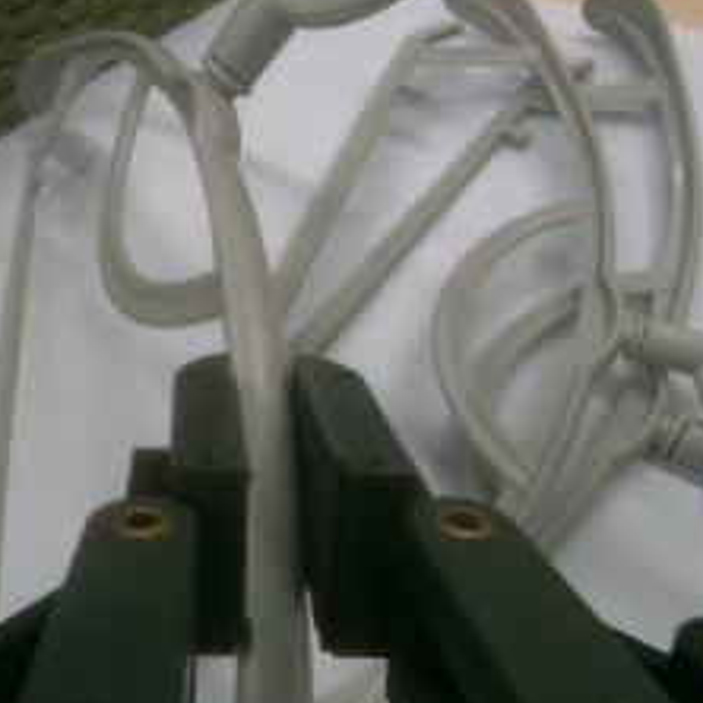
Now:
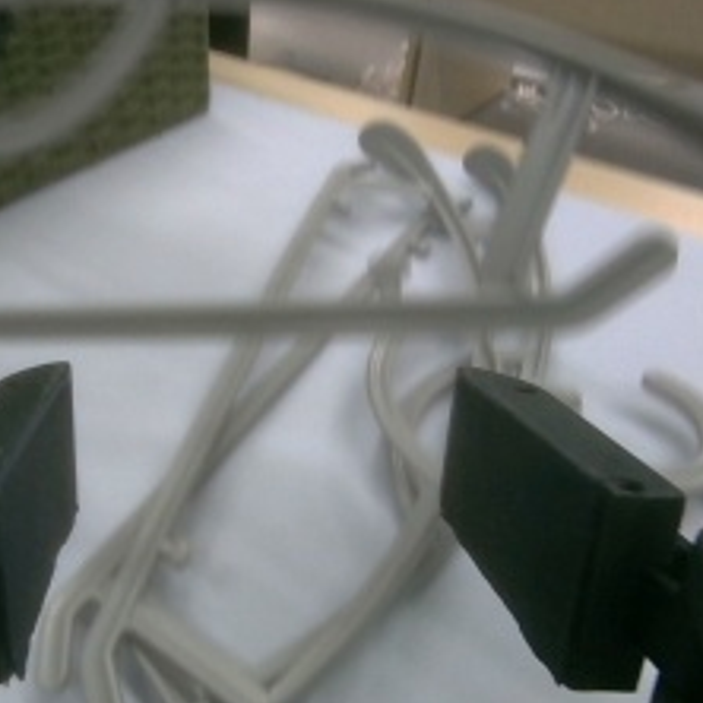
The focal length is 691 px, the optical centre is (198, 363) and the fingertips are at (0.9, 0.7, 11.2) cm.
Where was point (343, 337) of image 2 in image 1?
[407, 269]
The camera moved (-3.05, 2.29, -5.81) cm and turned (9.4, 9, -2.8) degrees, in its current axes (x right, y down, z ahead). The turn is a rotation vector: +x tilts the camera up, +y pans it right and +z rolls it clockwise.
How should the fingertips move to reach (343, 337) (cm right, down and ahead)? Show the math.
In image 1: (407, 269)
Lens distortion: small
Without the rotation = (407, 269) rotated by (-9.4, -9, 2.8) degrees = (293, 392)
Disparity in y = 392 − 337 = 55 px
Pixels from centre = 392 − 363 = 29 px
Depth = (focal length × move down − pixels from centre × move ahead) ÷ disparity = (691 × 2.29 − 29 × (-5.81)) ÷ 55 = (1582.39 − (-168.49)) ÷ 55 = 1750.88 ÷ 55 = 31.8 cm
Right of the camera = (x − centre x) × depth ÷ focal length = (343 − 198) × 31.8 ÷ 691 = 6.7 cm
Down from the camera = (y − centre y) × depth ÷ focal length = (337 − 363) × 31.8 ÷ 691 = -1.2 cm
From the fingertips = (right, down, depth) − fingertips = (6.7, -1.2, 31.8) − (0.9, 0.7, 11.2) = (5.8, -1.9, 20.6) cm
Between the fingers? no
